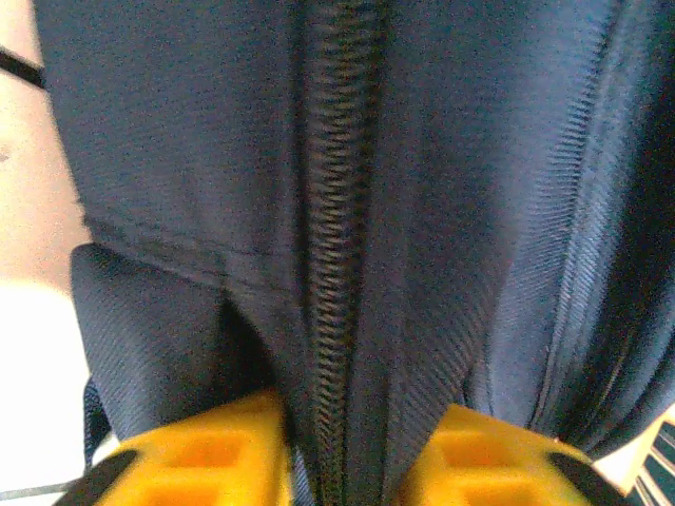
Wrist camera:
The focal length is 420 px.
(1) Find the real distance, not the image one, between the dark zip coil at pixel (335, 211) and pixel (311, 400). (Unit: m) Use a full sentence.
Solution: Taking depth into account, the dark zip coil at pixel (335, 211) and pixel (311, 400) are 0.032 m apart.
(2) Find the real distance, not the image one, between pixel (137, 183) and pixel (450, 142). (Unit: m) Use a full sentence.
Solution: Taking depth into account, pixel (137, 183) and pixel (450, 142) are 0.055 m apart.
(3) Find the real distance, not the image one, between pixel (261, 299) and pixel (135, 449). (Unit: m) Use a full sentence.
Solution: Taking depth into account, pixel (261, 299) and pixel (135, 449) are 0.030 m apart.
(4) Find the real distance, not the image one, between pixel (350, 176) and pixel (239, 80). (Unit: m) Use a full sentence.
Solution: Taking depth into account, pixel (350, 176) and pixel (239, 80) are 0.023 m apart.
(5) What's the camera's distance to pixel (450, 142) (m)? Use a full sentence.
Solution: The camera depth at pixel (450, 142) is 0.065 m.
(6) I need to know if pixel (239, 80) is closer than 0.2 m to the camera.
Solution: Yes.
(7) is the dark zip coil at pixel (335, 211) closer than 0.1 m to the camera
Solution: Yes.
